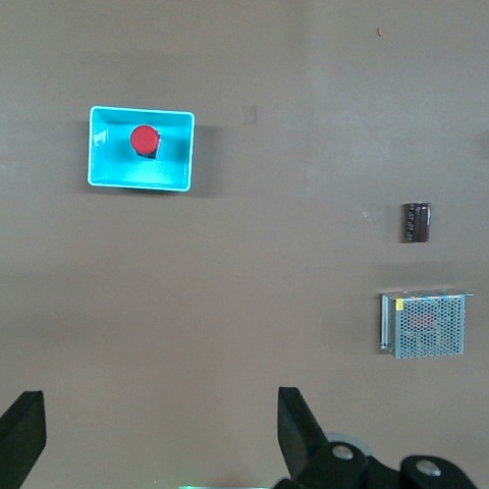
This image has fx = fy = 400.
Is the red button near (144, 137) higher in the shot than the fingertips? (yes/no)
yes
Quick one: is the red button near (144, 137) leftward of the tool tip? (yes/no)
yes
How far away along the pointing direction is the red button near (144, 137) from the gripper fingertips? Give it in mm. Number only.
385
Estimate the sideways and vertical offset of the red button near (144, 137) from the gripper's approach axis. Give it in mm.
left 50, up 180
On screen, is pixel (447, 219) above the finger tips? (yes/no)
yes
